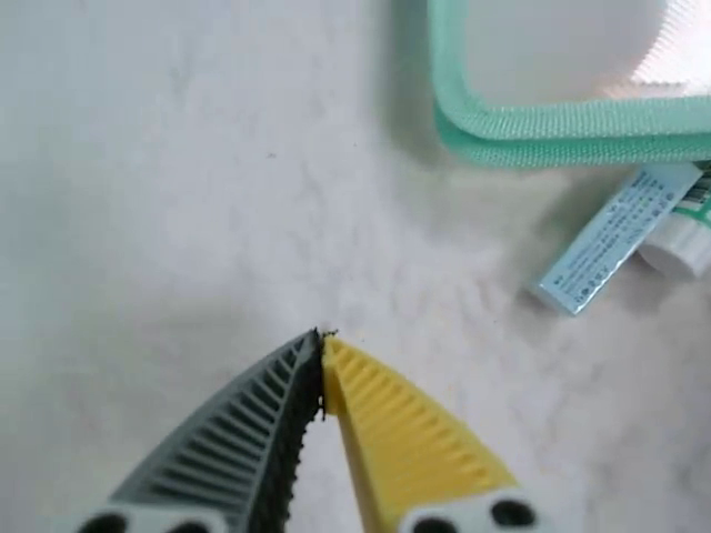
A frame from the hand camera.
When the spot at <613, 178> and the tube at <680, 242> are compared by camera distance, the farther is the spot at <613, 178>.
